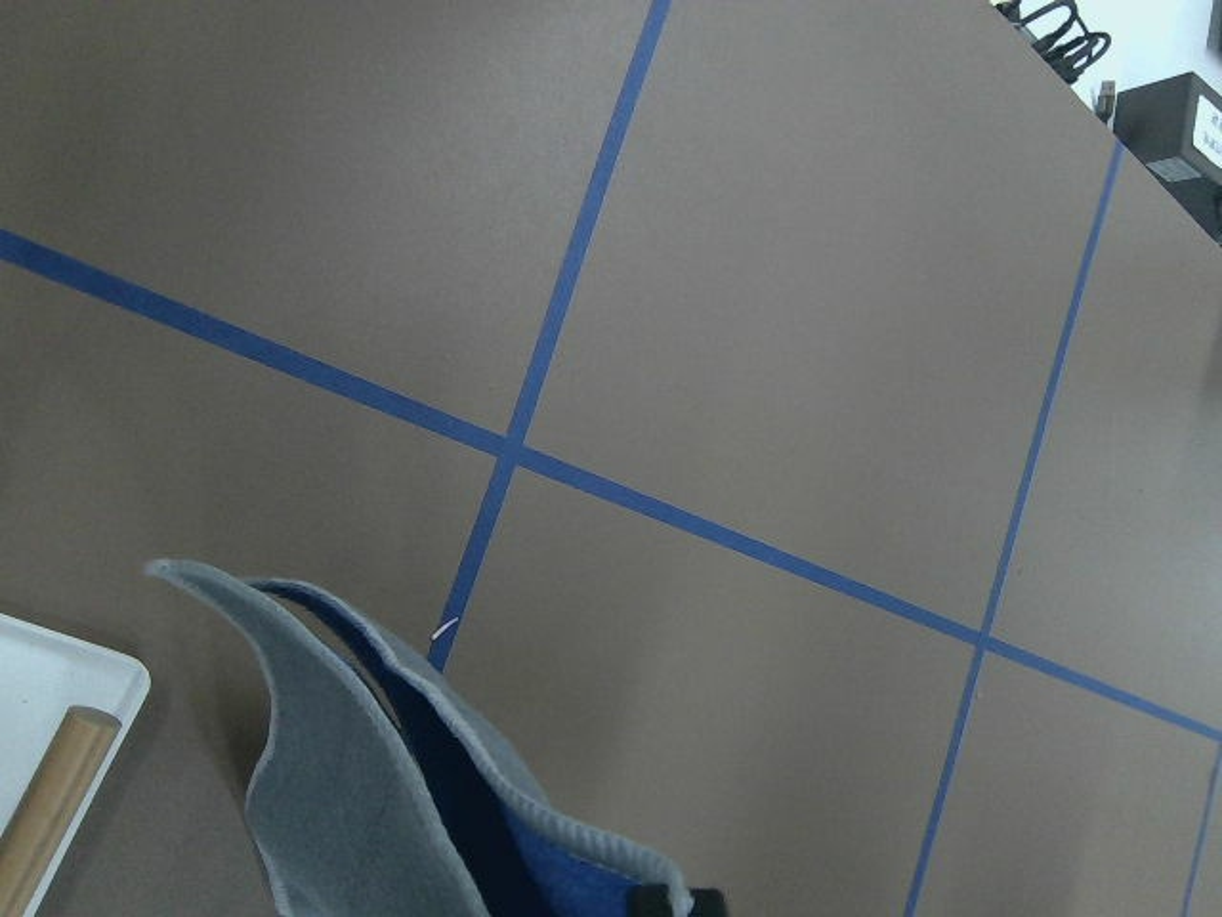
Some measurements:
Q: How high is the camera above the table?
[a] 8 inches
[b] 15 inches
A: b
